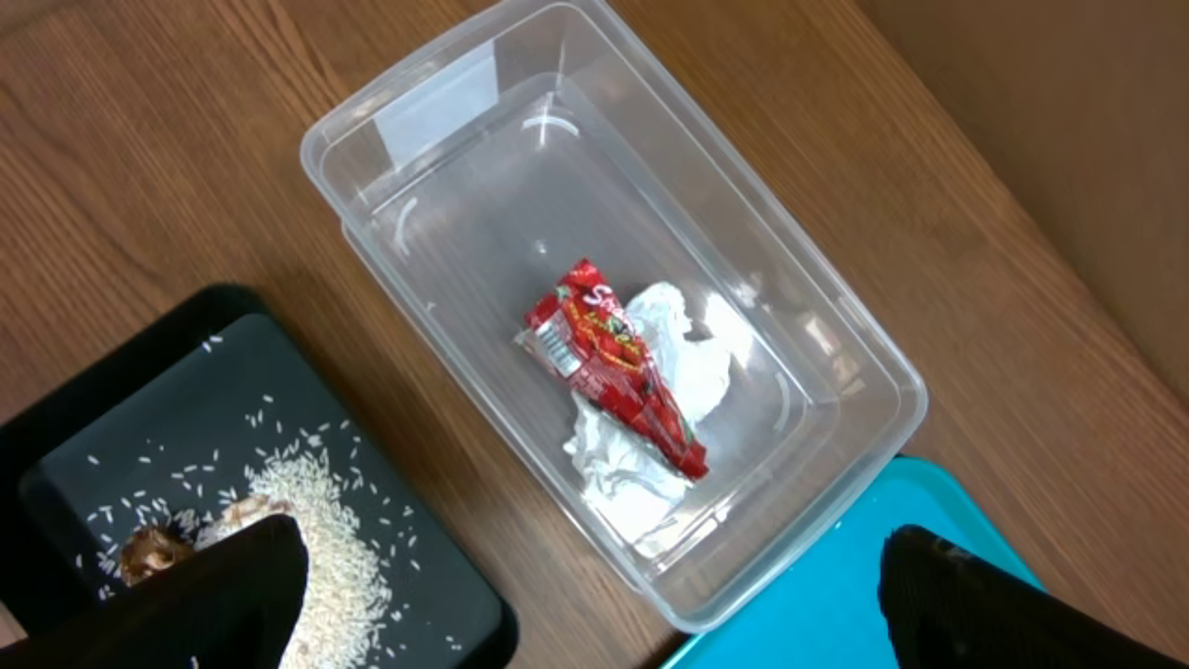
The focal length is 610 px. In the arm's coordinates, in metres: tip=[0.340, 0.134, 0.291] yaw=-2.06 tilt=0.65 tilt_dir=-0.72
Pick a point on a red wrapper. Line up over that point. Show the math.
Red wrapper: pixel (584, 341)
Spot straight below the gripper: (514, 470)
Gap right in the picture ≈ 0.033 m
Gap up in the picture ≈ 0.073 m
Picture right, in the arm's axes = (cos(yaw), sin(yaw)) = (cos(-2.06), sin(-2.06)) = (-0.470, -0.883)
Picture up, in the arm's axes = (-sin(yaw), cos(yaw)) = (0.883, -0.470)
Move = gap right * picture right + gap up * picture up = 0.033 * (-0.470, -0.883) + 0.073 * (0.883, -0.470) = (0.049, -0.063) m
Goal = tip + move = (0.340, 0.134) + (0.049, -0.063) = (0.389, 0.071) m
Distance to move = sqrt(0.049^2 + (-0.063)^2) = 0.080 m
Lined up already (within 0.02 m)? 0.080 >= 0.02, so no
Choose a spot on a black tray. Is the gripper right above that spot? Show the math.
Black tray: pixel (171, 396)
Spot straight below the gripper: (514, 470)
Gap right in the picture ≈ -0.206 m
Gap up in the picture ≈ 0.042 m
Picture right, in the arm's axes = (cos(yaw), sin(yaw)) = (cos(-2.06), sin(-2.06)) = (-0.470, -0.883)
Picture up, in the arm's axes = (-sin(yaw), cos(yaw)) = (0.883, -0.470)
Move = gap right * picture right + gap up * picture up = -0.206 * (-0.470, -0.883) + 0.042 * (0.883, -0.470) = (0.134, 0.162) m
Goal = tip + move = (0.340, 0.134) + (0.134, 0.162) = (0.474, 0.296) m
Distance to move = sqrt(0.134^2 + 0.162^2) = 0.210 m
Lined up (within 0.02 m)? 0.210 >= 0.02, so no
